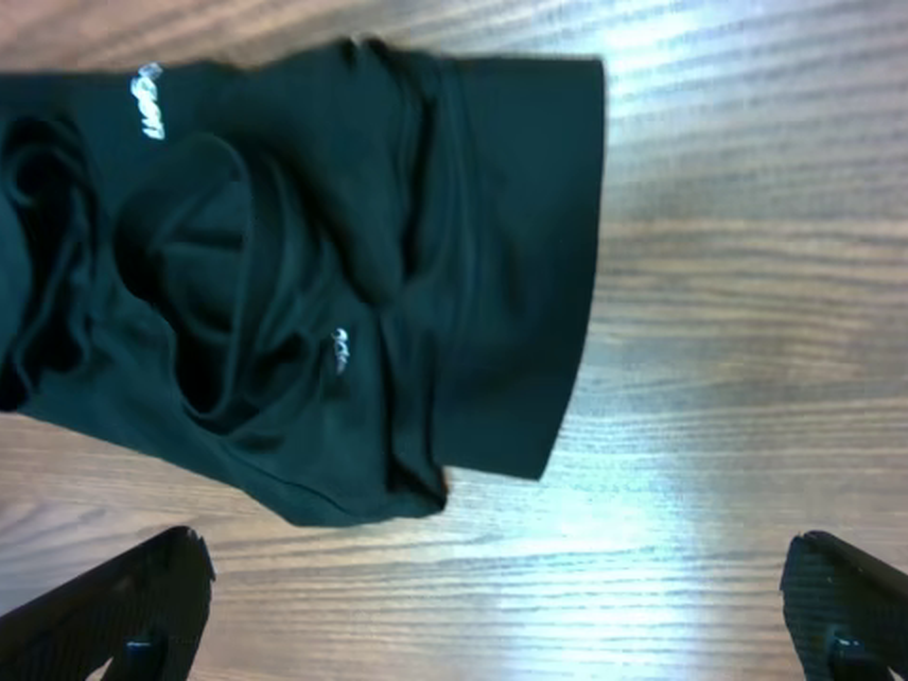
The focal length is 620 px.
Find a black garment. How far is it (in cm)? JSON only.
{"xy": [267, 294], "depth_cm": 24.1}
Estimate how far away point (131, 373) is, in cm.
31.3
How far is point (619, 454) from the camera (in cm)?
29.7
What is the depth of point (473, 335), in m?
0.28
